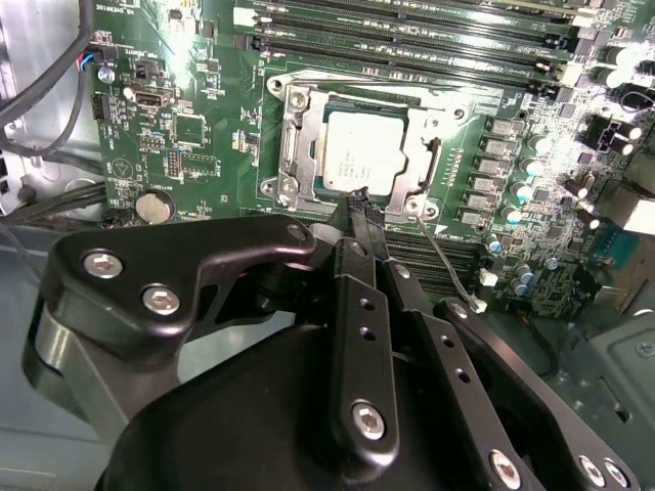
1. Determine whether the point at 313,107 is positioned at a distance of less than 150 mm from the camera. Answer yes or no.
No.
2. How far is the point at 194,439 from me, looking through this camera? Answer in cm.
5.7 cm.
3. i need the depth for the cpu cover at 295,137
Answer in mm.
212 mm.
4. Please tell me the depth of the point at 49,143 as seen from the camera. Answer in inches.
9.5 in.
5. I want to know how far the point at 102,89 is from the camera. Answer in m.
0.209 m.
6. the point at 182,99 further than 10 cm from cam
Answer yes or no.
Yes.
